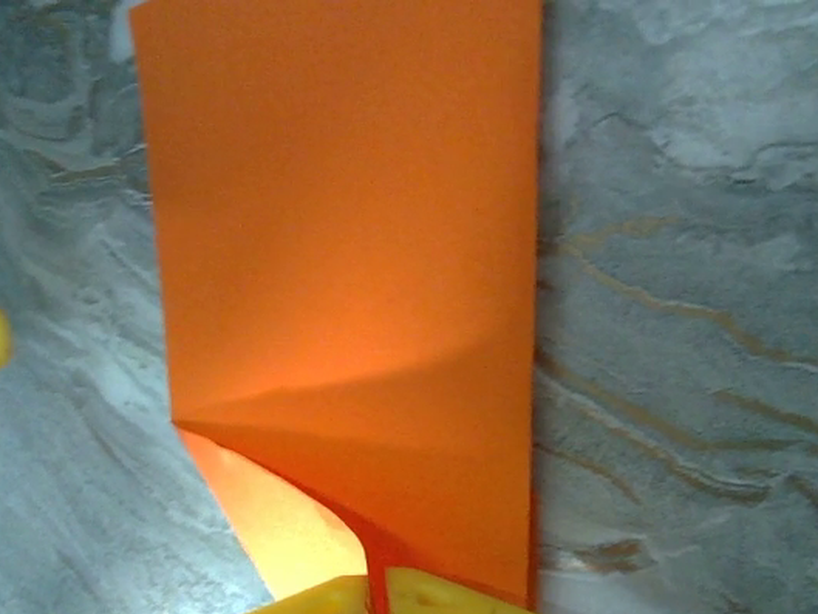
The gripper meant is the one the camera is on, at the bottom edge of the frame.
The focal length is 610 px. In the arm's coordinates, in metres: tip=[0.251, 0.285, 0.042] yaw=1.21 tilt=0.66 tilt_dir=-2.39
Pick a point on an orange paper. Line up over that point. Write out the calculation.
Orange paper: at (344, 146)
Going straight down, the gripper lands at: (456, 538)
Offset right in the picture ≈ -0.023 m
Offset up in the picture ≈ 0.073 m
Picture right, in the arm's axes = (cos(yaw), sin(yaw)) = (cos(1.21), sin(1.21)) = (0.353, 0.936)
Picture up, in the arm's axes = (-sin(yaw), cos(yaw)) = (-0.936, 0.353)
Move = offset right × picture right + offset up × picture up = -0.023 × (0.353, 0.936) + 0.073 × (-0.936, 0.353) = (-0.076, 0.004) m
Target = tip + move = (0.251, 0.285) + (-0.076, 0.004) = (0.175, 0.289) m
Length of the move = √((-0.076)² + 0.004²) = 0.076 m
Already lined up (within 0.02 m)? 0.076 ≥ 0.02, so no
